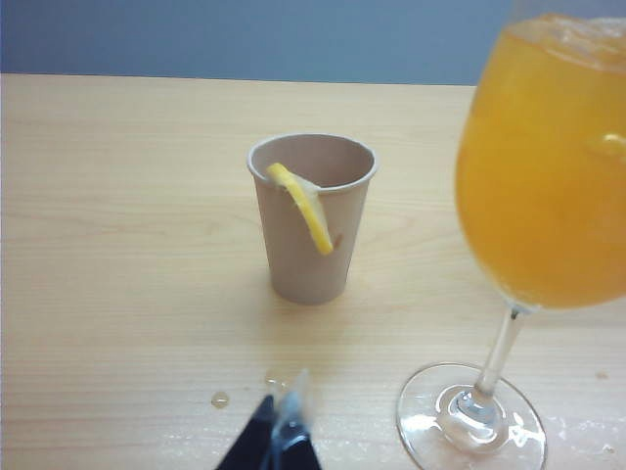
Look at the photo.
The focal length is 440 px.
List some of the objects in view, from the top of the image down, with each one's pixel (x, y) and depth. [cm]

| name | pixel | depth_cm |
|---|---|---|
| paper cup | [343, 166] | 29.0 |
| wine glass | [541, 172] | 11.9 |
| yellow lemon slice | [304, 192] | 21.3 |

